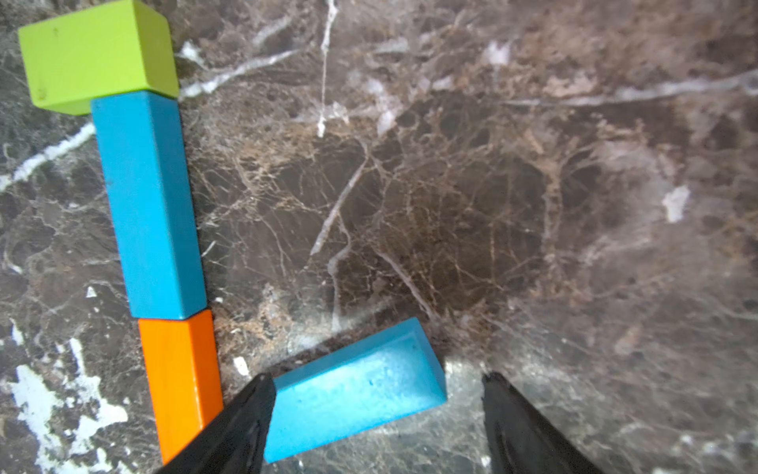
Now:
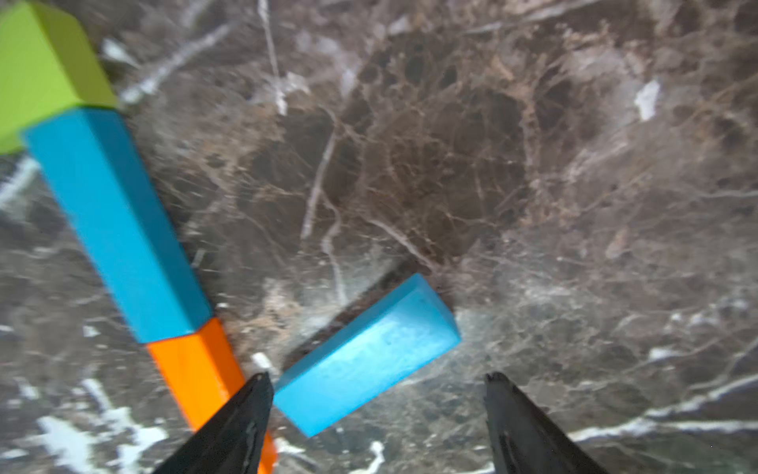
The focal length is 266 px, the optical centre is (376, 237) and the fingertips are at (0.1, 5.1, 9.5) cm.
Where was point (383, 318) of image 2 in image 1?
[372, 355]
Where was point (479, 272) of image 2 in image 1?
[477, 333]
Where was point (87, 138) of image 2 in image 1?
[145, 119]
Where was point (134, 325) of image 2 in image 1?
[131, 297]
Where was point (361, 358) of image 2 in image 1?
[340, 391]
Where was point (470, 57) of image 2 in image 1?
[504, 125]
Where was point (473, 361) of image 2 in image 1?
[456, 427]
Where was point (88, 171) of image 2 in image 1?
[136, 146]
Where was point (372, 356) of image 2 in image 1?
[352, 392]
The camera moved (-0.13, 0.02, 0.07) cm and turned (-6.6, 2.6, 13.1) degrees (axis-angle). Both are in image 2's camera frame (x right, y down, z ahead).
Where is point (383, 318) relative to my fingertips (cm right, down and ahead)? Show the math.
Match in image 1: (372, 355)
Lens distortion: small
With the camera's turn undone = (372, 355) rotated by (6.6, -2.6, -13.1) degrees = (383, 319)
Disparity in y = 319 - 318 = 1 px, too small to triangulate
Estimated depth: about 10.6 cm
Right of the camera: about 0.3 cm
Down from the camera: about 3.0 cm
From the fingertips = (right, down, depth) - fingertips = (0.3, 3.0, 10.6) - (0.1, 5.1, 9.5) = (0.2, -2.1, 1.1) cm
Between the fingers? no
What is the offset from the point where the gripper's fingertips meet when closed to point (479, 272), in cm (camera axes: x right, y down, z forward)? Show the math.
Match in image 1: (477, 333)
Lens distortion: small
With the camera's turn undone = (477, 333) rotated by (6.6, -2.6, -13.1) degrees = (476, 276)
Disparity in y = 276 - 272 = 4 px, too small to triangulate
Estimated depth: about 11.4 cm
Right of the camera = (x - centre x) * depth / focal length = (479 - 376) * 11.4 / 266 = 4.4 cm
Down from the camera = (y - centre y) * depth / focal length = (272 - 237) * 11.4 / 266 = 1.5 cm
From the fingertips = (right, down, depth) - fingertips = (4.4, 1.5, 11.4) - (0.1, 5.1, 9.5) = (4.3, -3.6, 1.9) cm
Between the fingers? no
